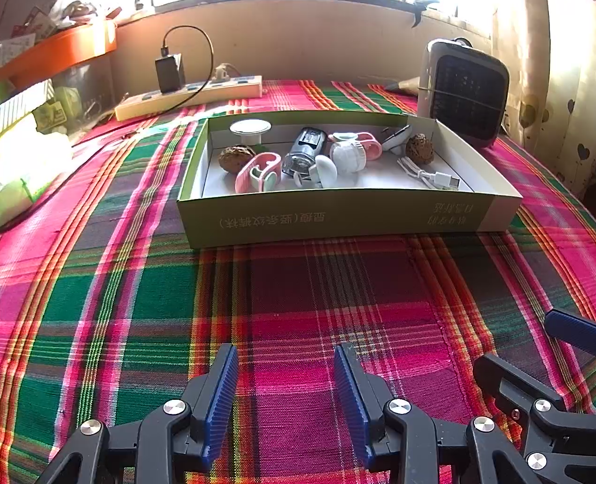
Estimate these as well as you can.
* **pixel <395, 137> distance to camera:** 24.5 cm.
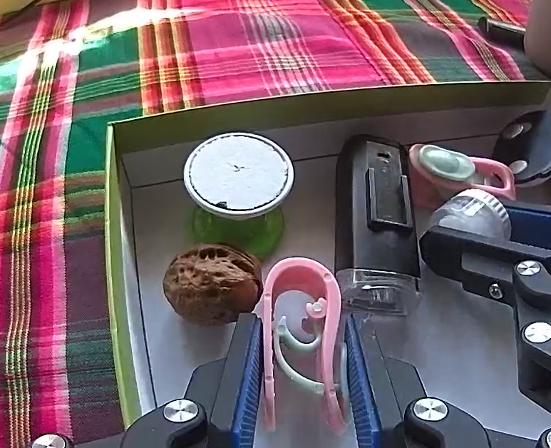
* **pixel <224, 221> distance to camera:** 14.4 cm.
